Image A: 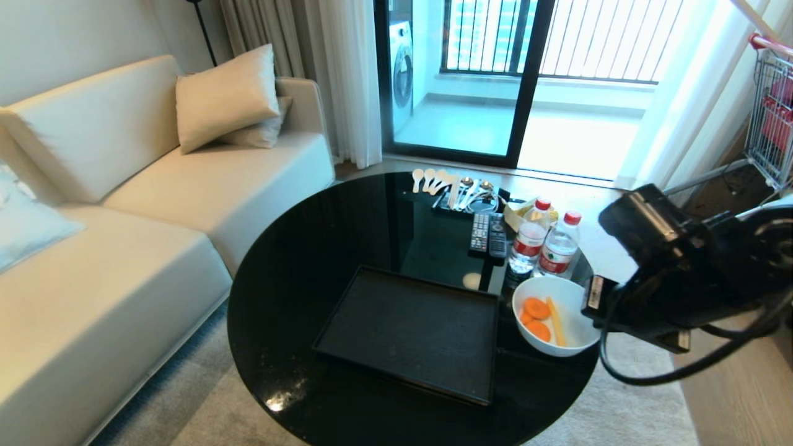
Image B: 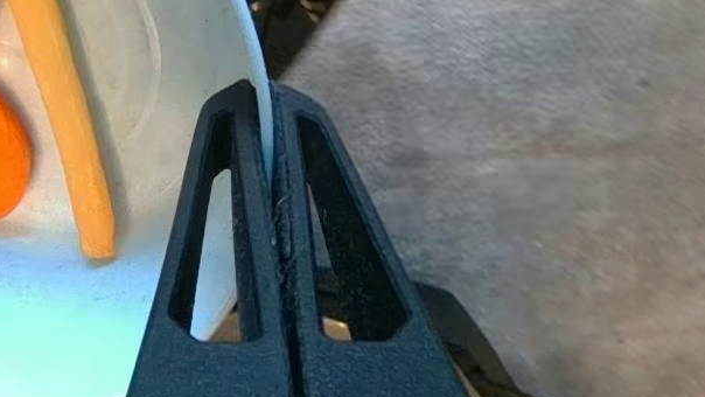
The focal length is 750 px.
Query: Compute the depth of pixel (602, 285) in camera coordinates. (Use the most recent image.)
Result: 874 mm.
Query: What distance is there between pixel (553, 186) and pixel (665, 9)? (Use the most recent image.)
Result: 198 mm.
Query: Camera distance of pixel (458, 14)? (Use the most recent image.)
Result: 750 mm.
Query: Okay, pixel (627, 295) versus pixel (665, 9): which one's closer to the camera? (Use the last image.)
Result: Pixel (665, 9).
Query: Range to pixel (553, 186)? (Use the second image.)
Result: 826 mm.
